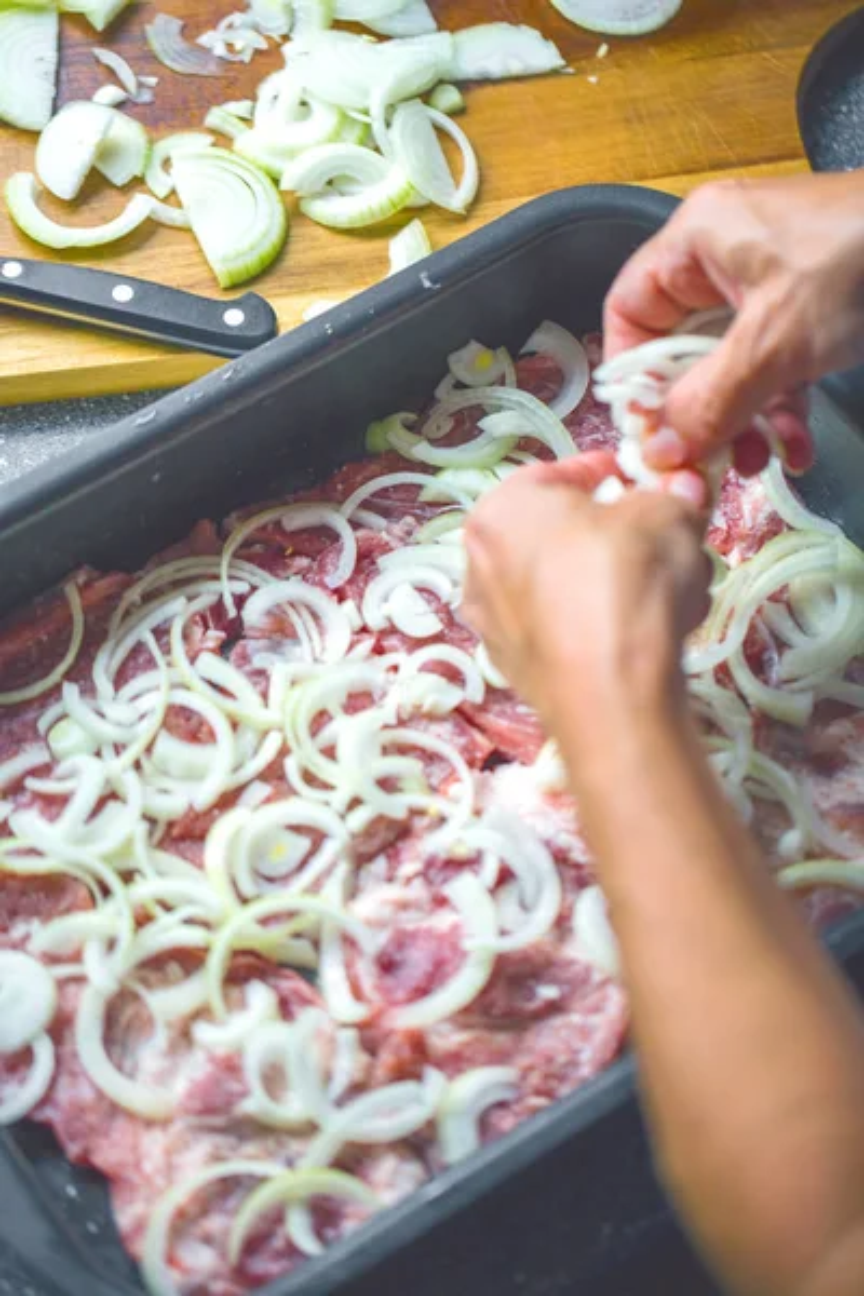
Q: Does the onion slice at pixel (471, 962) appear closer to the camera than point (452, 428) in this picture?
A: Yes.
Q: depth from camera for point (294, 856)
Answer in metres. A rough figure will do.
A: 0.85 metres.
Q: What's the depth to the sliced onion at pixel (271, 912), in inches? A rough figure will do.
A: 33 inches.
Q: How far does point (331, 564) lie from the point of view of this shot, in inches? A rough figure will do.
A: 36 inches.
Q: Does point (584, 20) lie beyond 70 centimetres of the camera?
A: Yes.
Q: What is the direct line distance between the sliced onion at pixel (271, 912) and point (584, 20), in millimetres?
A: 541 millimetres.
